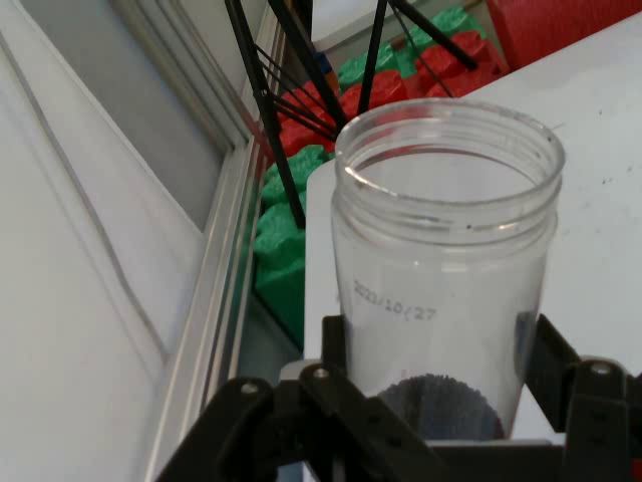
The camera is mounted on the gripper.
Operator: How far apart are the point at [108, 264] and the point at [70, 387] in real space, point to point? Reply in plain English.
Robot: Just about 16.5 cm.
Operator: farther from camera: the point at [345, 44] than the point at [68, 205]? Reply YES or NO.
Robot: YES
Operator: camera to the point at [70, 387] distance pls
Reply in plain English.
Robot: Somewhere near 57.5 cm.
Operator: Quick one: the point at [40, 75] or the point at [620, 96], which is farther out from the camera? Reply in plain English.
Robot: Farther: the point at [40, 75]
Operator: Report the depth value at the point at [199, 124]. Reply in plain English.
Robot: Close to 109.2 cm.
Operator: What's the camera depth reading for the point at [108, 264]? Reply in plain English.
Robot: Its depth is about 69.7 cm.
